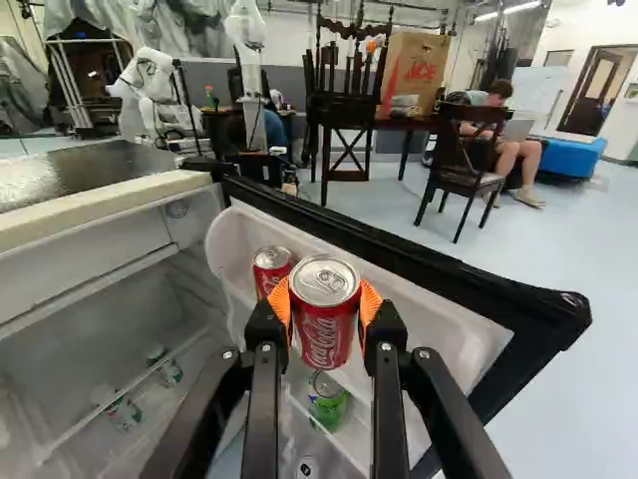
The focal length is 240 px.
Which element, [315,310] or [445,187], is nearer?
[315,310]

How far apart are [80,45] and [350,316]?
5798mm

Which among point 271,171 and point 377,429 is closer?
point 377,429

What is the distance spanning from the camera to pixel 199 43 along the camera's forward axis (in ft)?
10.631

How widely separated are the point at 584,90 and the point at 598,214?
4.638m

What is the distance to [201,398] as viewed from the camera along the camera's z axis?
10.0 cm

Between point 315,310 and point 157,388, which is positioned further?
point 157,388

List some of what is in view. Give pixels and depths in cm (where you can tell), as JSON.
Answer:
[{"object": "green can", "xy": [327, 400], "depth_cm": 35.9}, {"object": "door", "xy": [439, 284]}]

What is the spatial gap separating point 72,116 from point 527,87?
9473mm

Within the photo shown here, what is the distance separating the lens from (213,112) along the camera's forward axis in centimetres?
242.3

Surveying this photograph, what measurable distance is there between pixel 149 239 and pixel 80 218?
0.158 meters

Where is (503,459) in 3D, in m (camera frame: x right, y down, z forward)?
(0.539, 0.650, 0.714)

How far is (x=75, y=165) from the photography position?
39.4 centimetres

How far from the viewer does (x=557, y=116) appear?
535.8 cm

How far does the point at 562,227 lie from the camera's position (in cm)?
217.6

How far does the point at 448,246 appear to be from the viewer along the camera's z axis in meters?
1.767

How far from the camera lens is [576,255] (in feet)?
5.772

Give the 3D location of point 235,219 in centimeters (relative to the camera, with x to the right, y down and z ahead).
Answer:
(-14.9, -4.8, 38.0)
